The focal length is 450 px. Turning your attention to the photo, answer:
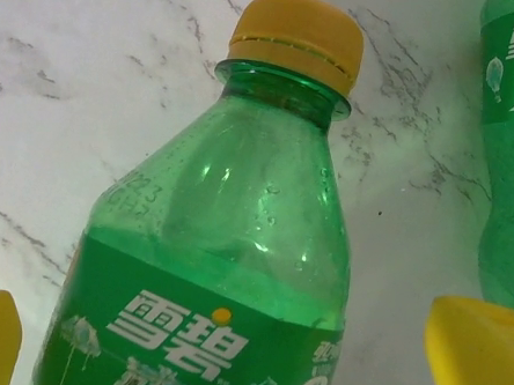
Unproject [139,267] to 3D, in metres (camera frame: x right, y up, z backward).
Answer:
(-0.021, -0.013, -0.079)

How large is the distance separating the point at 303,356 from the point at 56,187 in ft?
0.257

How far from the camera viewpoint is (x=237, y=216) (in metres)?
0.083

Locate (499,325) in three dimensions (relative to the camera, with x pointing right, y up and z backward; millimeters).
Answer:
(41, -23, -82)

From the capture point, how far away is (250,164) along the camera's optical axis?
89 millimetres

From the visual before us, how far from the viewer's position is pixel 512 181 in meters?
0.141

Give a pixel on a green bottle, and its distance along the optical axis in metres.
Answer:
(219, 282), 0.078 metres

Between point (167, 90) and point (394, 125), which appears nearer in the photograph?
point (167, 90)

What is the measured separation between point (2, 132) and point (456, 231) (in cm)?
15.0

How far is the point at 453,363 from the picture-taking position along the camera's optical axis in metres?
0.089

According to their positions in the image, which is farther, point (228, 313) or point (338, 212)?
point (338, 212)

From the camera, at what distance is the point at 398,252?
0.159 m

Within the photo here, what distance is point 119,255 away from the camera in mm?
81

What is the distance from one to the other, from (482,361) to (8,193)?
0.111 metres

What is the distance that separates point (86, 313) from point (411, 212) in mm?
116

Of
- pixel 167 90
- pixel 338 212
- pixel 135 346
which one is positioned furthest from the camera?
pixel 167 90

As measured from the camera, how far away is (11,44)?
11.0cm

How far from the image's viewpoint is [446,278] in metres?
0.167
